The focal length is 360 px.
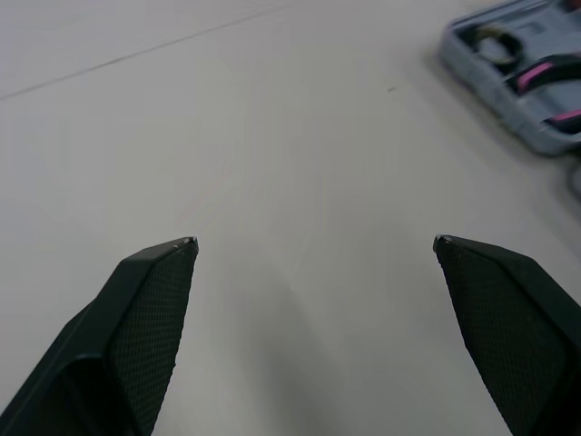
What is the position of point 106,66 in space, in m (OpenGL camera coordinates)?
(-0.139, 0.116, -0.272)

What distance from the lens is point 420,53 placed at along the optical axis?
0.884 ft

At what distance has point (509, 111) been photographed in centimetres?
22.6

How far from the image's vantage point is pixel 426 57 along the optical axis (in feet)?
0.874

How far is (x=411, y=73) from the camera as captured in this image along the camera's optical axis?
25.9 centimetres

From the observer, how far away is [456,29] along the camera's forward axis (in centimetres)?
25.1

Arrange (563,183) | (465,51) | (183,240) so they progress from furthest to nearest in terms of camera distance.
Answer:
(465,51)
(563,183)
(183,240)

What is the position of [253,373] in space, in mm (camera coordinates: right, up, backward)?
(-15, -67, -154)

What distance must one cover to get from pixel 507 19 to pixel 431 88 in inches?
3.38

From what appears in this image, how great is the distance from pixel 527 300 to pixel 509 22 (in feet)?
0.945

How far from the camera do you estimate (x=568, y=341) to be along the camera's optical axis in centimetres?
5.6

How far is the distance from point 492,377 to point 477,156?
0.181m

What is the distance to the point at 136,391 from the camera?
2.50 inches

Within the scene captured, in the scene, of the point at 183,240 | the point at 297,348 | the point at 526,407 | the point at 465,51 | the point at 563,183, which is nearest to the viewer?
the point at 526,407

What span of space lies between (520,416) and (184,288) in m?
0.078

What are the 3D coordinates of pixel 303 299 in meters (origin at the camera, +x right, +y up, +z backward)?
(0.007, -0.039, -0.174)

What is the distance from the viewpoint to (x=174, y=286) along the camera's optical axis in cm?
8.4

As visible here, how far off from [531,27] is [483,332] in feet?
0.942

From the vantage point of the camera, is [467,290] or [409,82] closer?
[467,290]

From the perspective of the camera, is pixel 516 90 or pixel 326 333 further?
pixel 516 90

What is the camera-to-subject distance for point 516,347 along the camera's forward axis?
67 millimetres

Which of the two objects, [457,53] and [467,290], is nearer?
[467,290]
